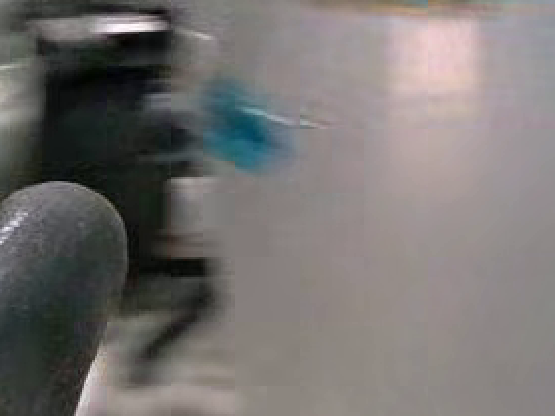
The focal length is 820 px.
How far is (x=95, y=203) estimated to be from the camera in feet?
0.315

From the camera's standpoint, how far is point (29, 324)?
77 mm

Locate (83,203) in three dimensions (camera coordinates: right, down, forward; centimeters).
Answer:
(-2.2, 0.0, 9.4)

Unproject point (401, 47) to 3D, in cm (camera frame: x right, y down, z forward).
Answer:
(6.6, -8.5, 43.2)

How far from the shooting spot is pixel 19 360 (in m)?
0.074

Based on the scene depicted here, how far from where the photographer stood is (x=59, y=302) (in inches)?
3.21

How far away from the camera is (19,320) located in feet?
0.246

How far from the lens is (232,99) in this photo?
1.734ft

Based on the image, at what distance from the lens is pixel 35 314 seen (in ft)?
0.254

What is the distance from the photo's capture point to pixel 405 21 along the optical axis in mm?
424

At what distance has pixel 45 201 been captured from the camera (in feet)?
0.301
